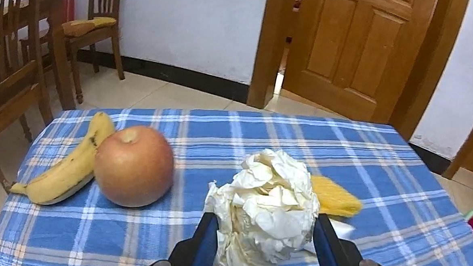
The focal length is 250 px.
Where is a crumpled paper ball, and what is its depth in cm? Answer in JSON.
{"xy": [268, 207], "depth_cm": 10.6}
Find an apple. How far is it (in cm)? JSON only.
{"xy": [134, 167], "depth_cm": 16.4}
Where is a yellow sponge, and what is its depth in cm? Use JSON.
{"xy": [336, 199], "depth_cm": 20.5}
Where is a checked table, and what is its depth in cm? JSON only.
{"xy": [393, 171], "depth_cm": 31.6}
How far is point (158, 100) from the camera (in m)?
1.376
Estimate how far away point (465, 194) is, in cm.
123.7
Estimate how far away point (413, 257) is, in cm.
20.8
